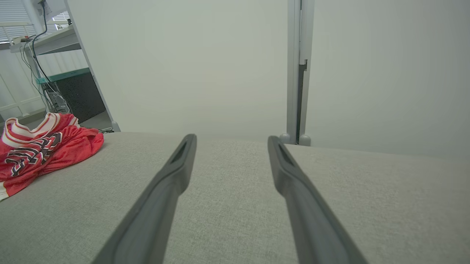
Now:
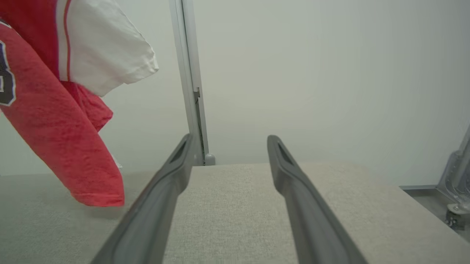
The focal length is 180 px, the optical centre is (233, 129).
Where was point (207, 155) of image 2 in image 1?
[302, 136]
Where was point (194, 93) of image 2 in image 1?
[300, 66]
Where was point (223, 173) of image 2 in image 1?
[348, 158]
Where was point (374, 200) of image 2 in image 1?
out of view
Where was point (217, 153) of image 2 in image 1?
[313, 135]
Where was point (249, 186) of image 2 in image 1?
[392, 179]
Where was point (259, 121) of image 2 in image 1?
[376, 102]
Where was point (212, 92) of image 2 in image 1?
[322, 66]
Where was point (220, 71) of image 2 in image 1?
[337, 39]
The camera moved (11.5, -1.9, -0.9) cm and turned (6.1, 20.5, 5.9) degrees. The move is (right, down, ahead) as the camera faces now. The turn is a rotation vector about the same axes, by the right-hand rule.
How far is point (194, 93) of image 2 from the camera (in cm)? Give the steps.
In image 1: (300, 66)
Lens distortion: small
With the camera's turn undone = (300, 66) rotated by (-6.1, -20.5, -5.9) degrees = (227, 87)
Parallax in x = 227 - 194 = 33 px
Pixels from centre = 227 - 233 = -6 px
Depth = (focal length * move right - pixels from centre * move ahead) / parallax = (180 * 11.5 - (-6) * (-0.9)) / 33 = (2070 - 5.4) / 33 = 2064.6 / 33 = 62.6 cm
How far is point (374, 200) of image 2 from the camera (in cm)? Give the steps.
In image 1: out of view, so can't triangulate
Depth: about 28.6 cm
